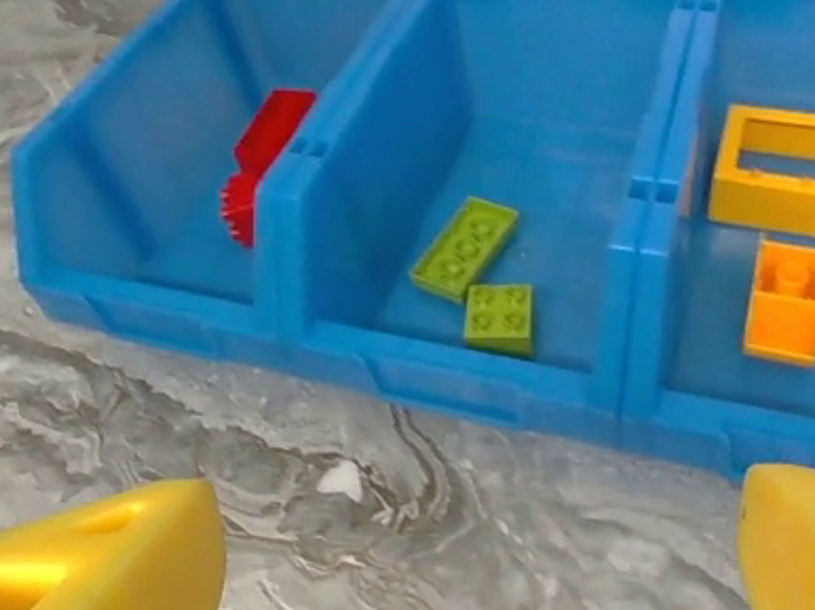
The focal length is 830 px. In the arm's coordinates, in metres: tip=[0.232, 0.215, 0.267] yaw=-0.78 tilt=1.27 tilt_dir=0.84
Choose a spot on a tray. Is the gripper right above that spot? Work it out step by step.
Tray: pixel (505, 385)
Going straight down, the gripper lands: below the image
Offset right in the image ~ -0.018 m
Offset up in the image ~ 0.150 m
Image right, in the arm's axes = (cos(yaw), sin(yaw)) = (cos(-0.78), sin(-0.78)) = (0.711, -0.703)
Image up, in the arm's axes = (-sin(yaw), cos(yaw)) = (0.703, 0.711)
Move = offset right * image right + offset up * image up = -0.018 * (0.711, -0.703) + 0.150 * (0.703, 0.711) = (0.093, 0.119) m
New position = tip + move = (0.232, 0.215) + (0.093, 0.119) = (0.325, 0.334) m
Length of the move = sqrt(0.093**2 + 0.119**2) = 0.151 m
Lined up (within 0.02 m)? 0.151 >= 0.02, so no
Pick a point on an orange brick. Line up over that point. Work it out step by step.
Orange brick: pixel (788, 298)
Going straight down, the gripper lands: below the image
Offset right in the image ~ 0.107 m
Offset up in the image ~ 0.186 m
Image right, in the arm's axes = (cos(yaw), sin(yaw)) = (cos(-0.78), sin(-0.78)) = (0.711, -0.703)
Image up, in the arm's axes = (-sin(yaw), cos(yaw)) = (0.703, 0.711)
Move = offset right * image right + offset up * image up = 0.107 * (0.711, -0.703) + 0.186 * (0.703, 0.711) = (0.207, 0.057) m
New position = tip + move = (0.232, 0.215) + (0.207, 0.057) = (0.439, 0.272) m
Length of the move = sqrt(0.207**2 + 0.057**2) = 0.215 m
Already lined up (within 0.02 m)? 0.215 >= 0.02, so no
